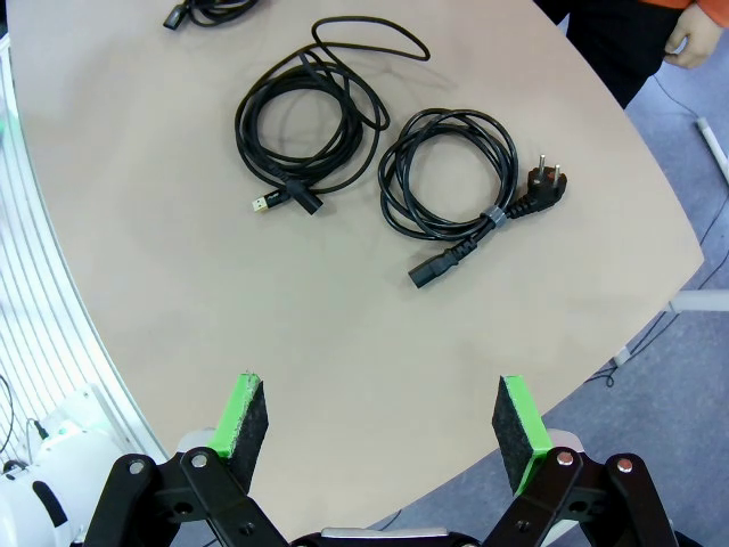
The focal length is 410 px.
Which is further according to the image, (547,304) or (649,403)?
(649,403)

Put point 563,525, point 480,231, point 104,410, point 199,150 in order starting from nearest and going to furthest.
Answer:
point 480,231
point 199,150
point 104,410
point 563,525

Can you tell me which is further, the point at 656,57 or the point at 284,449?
the point at 656,57

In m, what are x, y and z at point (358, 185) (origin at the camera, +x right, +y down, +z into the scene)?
(-0.006, -0.089, 0.365)

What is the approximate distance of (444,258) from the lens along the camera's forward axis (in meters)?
0.34

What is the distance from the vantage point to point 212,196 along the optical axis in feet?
1.20

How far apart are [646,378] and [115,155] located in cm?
162.2

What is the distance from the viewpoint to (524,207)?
1.131 feet

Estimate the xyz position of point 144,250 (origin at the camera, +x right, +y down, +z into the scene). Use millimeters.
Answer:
(-215, -34, 364)

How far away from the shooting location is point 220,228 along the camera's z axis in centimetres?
36.4

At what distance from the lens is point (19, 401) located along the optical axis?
50.9 cm

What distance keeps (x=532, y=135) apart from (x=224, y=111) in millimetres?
303

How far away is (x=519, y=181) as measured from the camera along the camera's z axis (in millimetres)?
365

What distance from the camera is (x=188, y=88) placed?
0.37 meters

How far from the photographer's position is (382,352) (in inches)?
14.18

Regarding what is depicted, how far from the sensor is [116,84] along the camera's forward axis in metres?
0.37

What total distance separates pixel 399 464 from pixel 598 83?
44.7 cm

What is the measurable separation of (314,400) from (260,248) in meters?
0.14

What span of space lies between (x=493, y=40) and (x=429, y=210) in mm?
205

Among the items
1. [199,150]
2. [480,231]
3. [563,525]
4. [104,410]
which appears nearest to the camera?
[480,231]

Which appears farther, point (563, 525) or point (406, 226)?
point (563, 525)

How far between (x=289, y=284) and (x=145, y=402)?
19.1 cm

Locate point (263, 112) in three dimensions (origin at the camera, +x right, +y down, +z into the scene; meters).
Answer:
(-0.098, -0.166, 0.368)
